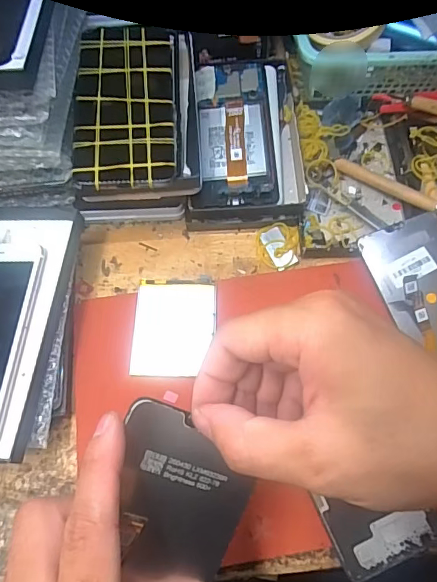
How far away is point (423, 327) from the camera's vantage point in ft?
1.174

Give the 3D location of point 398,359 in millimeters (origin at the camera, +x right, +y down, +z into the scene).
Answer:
(65, 25, 165)

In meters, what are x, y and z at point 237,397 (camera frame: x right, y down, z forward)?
(0.009, 0.051, 0.219)

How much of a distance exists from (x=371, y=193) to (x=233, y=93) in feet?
0.515

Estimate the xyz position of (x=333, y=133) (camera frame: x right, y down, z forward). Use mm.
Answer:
(109, -150, 435)

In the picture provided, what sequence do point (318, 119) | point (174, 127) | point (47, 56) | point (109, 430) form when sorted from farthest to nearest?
point (318, 119) > point (174, 127) > point (47, 56) > point (109, 430)

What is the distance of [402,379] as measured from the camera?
16.3 cm

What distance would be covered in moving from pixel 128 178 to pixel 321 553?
11.38 inches

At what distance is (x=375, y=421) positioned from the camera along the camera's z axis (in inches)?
6.35

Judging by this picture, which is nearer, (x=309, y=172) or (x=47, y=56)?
(x=47, y=56)

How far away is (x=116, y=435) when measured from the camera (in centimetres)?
19.5

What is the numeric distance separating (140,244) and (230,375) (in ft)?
0.743

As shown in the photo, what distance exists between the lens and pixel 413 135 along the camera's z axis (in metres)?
0.437

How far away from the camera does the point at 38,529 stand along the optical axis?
0.606ft

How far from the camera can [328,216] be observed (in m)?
0.410

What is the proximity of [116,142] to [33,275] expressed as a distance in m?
0.118

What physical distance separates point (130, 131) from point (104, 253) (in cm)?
10.7

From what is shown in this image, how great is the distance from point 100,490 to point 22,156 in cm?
25.4

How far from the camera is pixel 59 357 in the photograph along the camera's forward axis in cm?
33.5

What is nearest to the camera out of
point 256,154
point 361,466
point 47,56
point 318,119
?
point 361,466

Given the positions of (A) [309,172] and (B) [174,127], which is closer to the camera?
(B) [174,127]

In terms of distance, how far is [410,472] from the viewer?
159 mm

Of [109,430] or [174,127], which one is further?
[174,127]
